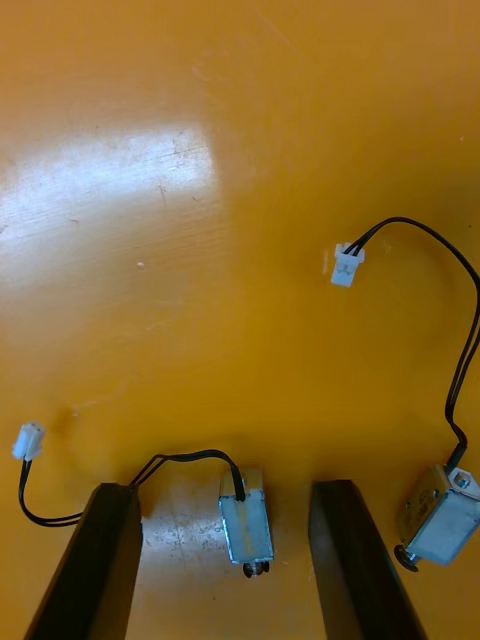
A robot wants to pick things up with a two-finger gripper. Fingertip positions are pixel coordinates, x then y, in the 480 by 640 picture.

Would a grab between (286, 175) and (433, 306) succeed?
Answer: Yes

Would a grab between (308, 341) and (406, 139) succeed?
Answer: Yes

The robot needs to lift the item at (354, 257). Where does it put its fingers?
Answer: [[303, 205], [409, 283]]

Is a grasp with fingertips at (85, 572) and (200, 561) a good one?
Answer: No

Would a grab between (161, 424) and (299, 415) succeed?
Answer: No

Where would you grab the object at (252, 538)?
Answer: [[183, 509], [312, 495]]

